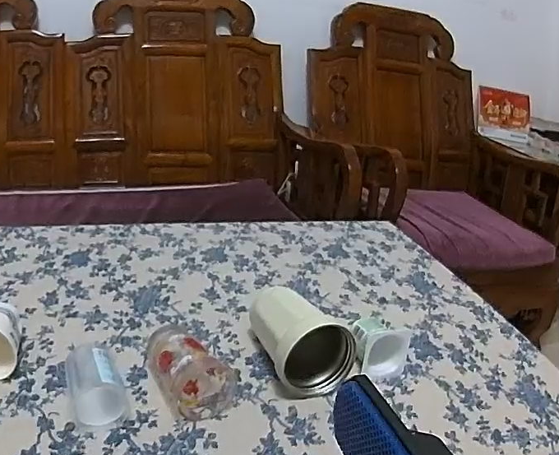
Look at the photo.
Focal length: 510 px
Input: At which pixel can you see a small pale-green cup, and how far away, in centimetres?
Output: (381, 345), 59.2 centimetres
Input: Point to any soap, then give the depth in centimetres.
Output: Not found
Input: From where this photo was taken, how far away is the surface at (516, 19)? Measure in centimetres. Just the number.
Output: 190.1
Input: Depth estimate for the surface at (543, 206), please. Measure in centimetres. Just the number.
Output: 151.6
